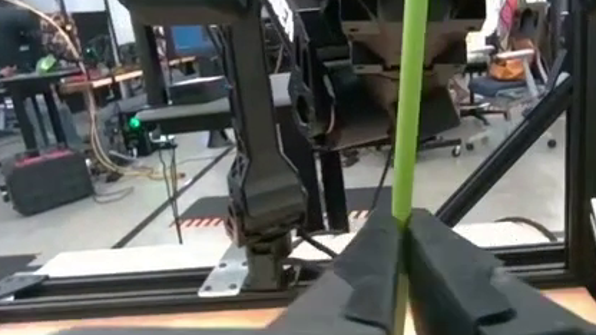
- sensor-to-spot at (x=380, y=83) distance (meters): 0.23
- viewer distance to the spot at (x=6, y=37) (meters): 3.82
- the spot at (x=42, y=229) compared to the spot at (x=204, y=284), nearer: spot at (x=204, y=284)
